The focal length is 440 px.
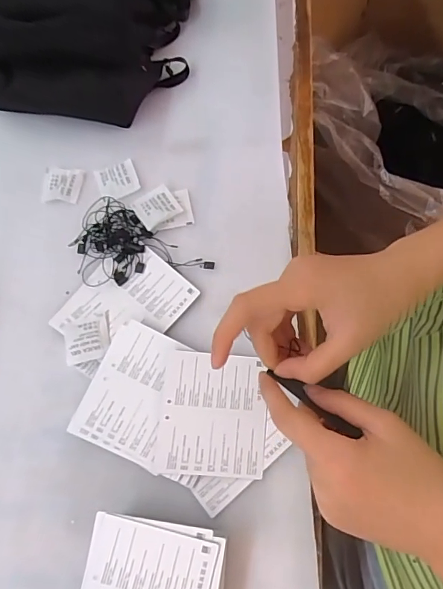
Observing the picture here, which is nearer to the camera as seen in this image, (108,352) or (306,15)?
(108,352)

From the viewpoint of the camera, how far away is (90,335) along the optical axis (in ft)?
1.358

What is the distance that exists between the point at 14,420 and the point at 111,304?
0.130m

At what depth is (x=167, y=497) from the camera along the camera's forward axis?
0.377 m

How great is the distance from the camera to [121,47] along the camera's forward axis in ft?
1.540

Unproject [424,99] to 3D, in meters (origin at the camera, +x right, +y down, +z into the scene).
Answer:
(0.474, -0.457, 0.997)

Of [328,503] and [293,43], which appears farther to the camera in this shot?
[293,43]

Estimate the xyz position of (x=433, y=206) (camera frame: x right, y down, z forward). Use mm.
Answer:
(308, -129, 621)

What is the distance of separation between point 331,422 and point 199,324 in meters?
0.166

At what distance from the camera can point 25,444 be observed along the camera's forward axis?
400 millimetres

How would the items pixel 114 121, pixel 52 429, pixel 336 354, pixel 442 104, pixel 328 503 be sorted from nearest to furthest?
pixel 328 503 → pixel 336 354 → pixel 52 429 → pixel 114 121 → pixel 442 104

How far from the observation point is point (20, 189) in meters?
0.479

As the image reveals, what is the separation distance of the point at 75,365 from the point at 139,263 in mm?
110

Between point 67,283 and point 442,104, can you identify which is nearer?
point 67,283

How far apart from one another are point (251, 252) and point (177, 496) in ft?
0.749

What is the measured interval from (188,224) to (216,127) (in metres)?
0.123

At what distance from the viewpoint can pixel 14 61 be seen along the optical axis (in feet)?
1.551

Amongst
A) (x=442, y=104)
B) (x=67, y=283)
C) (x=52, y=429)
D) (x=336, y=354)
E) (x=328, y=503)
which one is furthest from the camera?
(x=442, y=104)

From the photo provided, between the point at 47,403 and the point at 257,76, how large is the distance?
40.9 centimetres

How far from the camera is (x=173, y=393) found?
385mm

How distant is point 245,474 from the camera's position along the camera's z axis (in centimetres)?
36.9

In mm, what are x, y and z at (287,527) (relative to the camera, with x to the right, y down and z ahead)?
(54, 188, 358)

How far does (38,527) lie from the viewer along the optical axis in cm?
38.0
